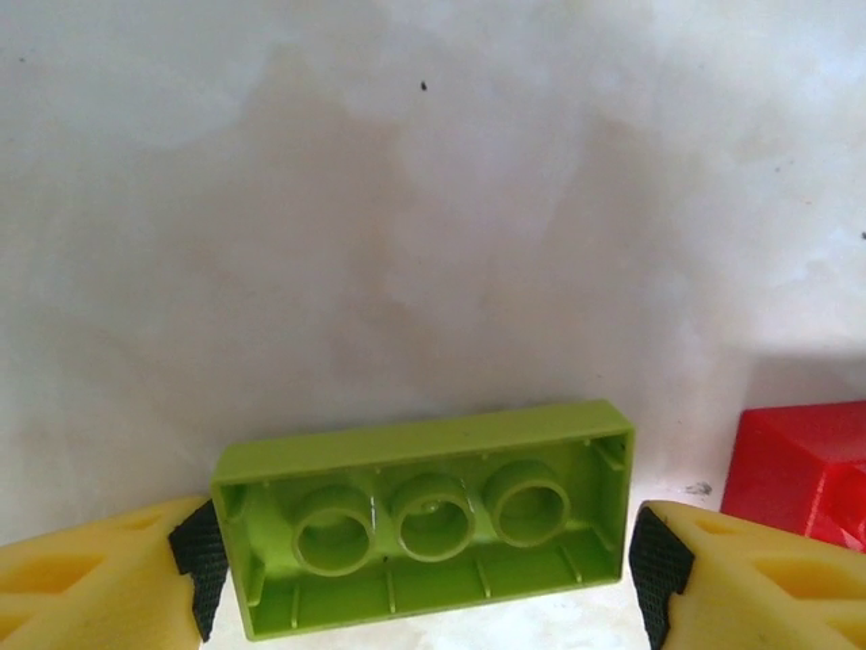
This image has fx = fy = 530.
For a straight-on approach to the lime green brick at pixel column 426, row 515, shift the end effector 0.000 m to the left and 0.005 m up.
Compared with the jaws, the red brick at pixel column 799, row 467 is off to the right.
The end-effector-frame vertical offset from the gripper line to the red brick at pixel column 799, row 467 comes out to 0.011 m up.
